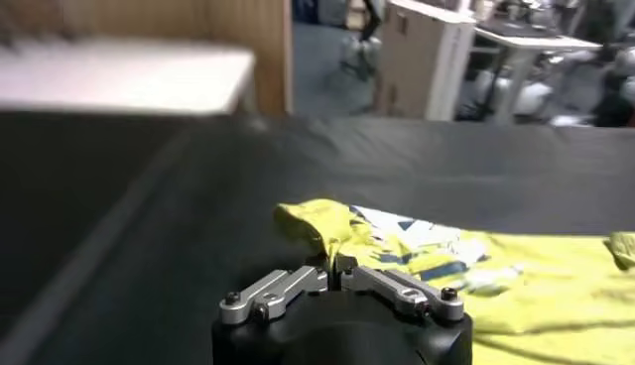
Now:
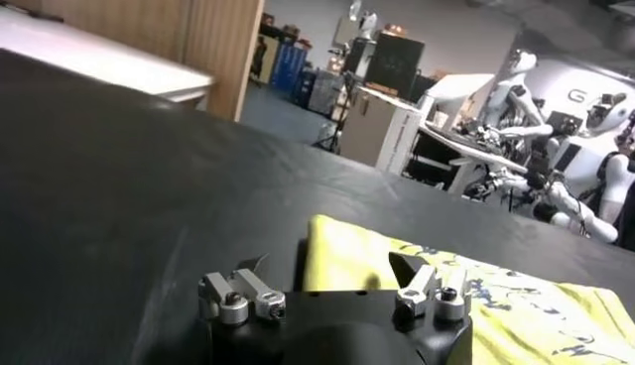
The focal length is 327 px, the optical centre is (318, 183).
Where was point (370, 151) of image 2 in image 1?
[421, 77]
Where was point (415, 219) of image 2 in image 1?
[533, 182]
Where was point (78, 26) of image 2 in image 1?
[104, 32]
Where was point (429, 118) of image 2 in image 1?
[471, 10]
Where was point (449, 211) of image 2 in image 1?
[555, 156]
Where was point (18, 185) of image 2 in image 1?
[258, 276]
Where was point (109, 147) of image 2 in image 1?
[269, 202]
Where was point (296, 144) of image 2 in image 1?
[385, 122]
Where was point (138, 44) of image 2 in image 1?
[163, 31]
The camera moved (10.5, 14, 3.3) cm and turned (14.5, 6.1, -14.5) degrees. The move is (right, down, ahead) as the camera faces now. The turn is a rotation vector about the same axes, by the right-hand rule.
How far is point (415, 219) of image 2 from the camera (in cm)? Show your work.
Same point in image 1: (533, 182)
Lens distortion: small
Corrected for the turn = (533, 182) rotated by (-14.5, -6.1, 14.5) degrees = (479, 313)
Parallax in y = 313 - 219 = 94 px
Pixels from centre = 313 - 183 = 130 px
Depth = (focal length × move down - pixels from centre × move ahead) / parallax = (327 × 14 - 130 × 3.3) / 94 = (4578 - 429) / 94 = 4149 / 94 = 44.1 cm
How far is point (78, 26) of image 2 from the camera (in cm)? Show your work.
Same point in image 1: (104, 32)
Lens distortion: small
Corrected for the turn = (104, 32) rotated by (-14.5, -6.1, 14.5) degrees = (110, 66)
Parallax in y = 66 - 26 = 40 px
Pixels from centre = 66 - 183 = -117 px
Depth = (focal length × move down - pixels from centre × move ahead) / parallax = (327 × 14 - (-117) × 3.3) / 40 = (4578 - (-386.1)) / 40 = 4964.1 / 40 = 124.1 cm
